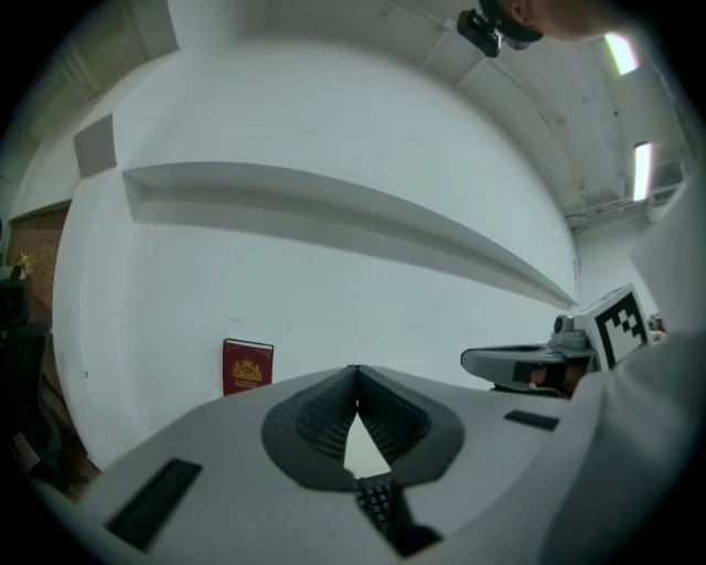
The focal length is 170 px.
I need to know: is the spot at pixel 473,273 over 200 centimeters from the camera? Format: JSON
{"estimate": false}
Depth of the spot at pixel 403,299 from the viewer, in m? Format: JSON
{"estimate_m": 0.609}
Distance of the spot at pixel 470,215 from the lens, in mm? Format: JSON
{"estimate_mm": 516}
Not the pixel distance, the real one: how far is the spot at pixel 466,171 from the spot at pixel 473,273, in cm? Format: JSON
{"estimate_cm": 47.3}
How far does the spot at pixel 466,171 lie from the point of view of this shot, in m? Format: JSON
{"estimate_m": 0.533}
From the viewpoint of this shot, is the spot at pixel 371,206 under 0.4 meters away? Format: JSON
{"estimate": false}
